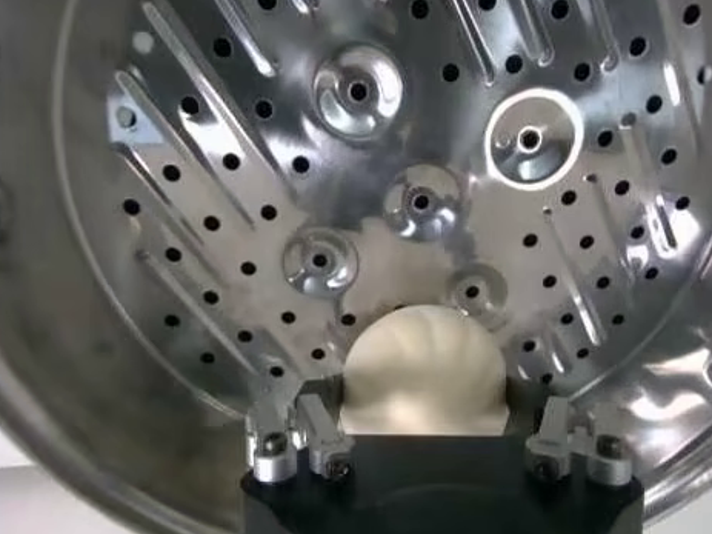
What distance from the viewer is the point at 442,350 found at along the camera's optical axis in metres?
0.23

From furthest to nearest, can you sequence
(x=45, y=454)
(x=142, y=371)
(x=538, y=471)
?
(x=142, y=371), (x=45, y=454), (x=538, y=471)

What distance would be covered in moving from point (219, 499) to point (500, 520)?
13.1cm

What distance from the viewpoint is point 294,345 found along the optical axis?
0.24 m

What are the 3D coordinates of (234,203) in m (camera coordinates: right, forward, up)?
(-0.048, 0.208, 0.025)

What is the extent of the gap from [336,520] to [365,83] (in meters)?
0.14

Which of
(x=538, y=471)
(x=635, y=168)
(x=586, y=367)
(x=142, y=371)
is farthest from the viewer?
(x=586, y=367)

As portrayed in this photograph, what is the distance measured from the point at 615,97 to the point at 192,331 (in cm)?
20.5

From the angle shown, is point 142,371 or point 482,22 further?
point 142,371

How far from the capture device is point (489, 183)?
20.7 cm

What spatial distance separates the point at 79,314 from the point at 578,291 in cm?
21.5

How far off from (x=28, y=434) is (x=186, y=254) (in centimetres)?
8.3

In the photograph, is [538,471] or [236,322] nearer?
[538,471]

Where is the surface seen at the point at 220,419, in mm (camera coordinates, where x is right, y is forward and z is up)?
(-63, 242, -71)

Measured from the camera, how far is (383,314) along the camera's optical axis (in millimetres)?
232

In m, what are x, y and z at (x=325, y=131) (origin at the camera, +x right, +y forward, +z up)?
(-0.011, 0.196, 0.052)

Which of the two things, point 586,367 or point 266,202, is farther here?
point 586,367

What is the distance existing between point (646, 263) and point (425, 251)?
106 mm

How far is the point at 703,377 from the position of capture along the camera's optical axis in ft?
0.68

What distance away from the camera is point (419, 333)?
23.1 cm

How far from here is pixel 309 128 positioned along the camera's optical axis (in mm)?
195

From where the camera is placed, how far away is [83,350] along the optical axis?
0.20 metres

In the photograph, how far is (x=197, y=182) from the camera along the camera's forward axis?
20.4 centimetres
